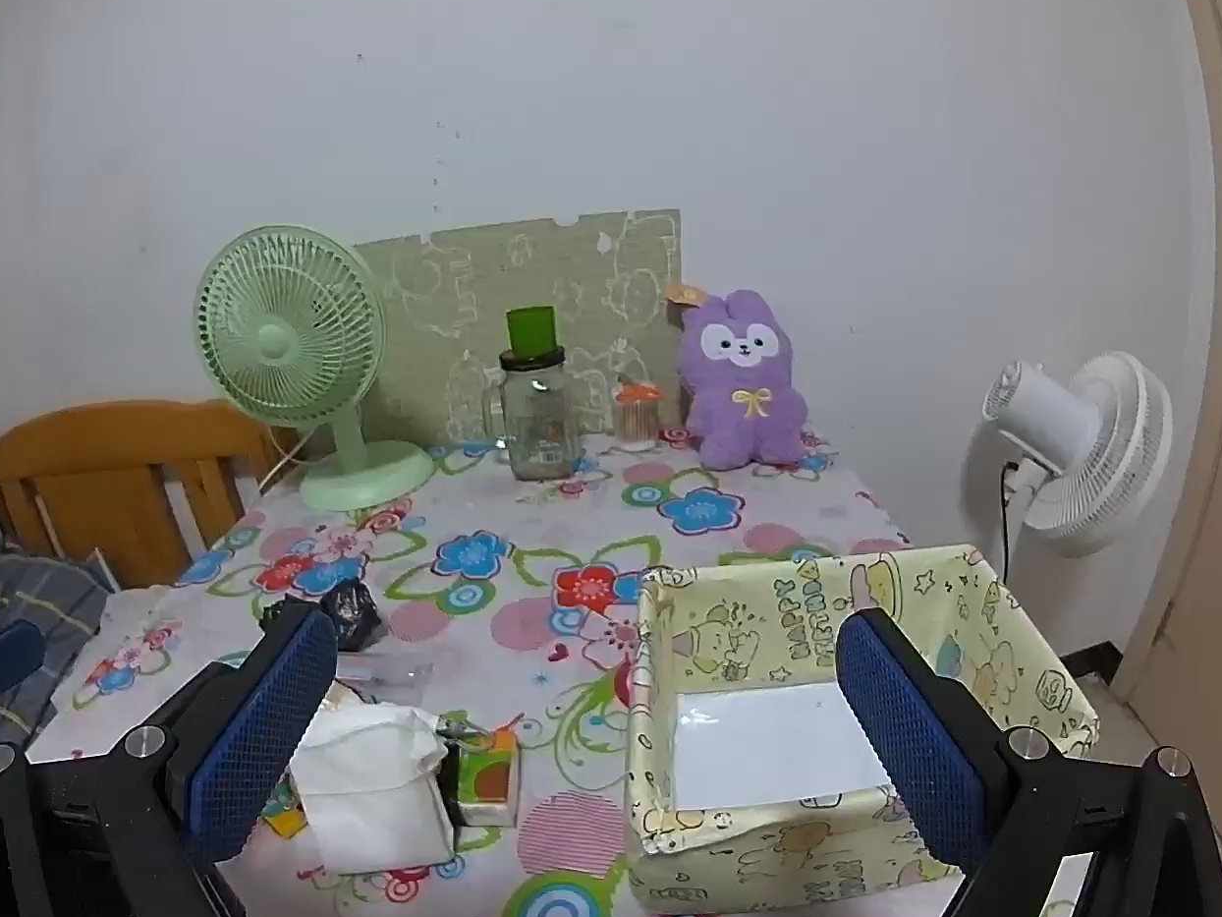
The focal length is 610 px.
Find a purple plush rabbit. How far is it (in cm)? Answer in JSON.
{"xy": [734, 358], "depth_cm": 66.1}
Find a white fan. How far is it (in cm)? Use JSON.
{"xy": [1093, 442], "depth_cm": 57.0}
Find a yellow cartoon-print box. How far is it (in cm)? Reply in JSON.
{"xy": [761, 624], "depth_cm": 31.2}
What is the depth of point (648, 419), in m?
0.718
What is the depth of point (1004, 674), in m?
0.231
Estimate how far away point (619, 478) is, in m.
0.668
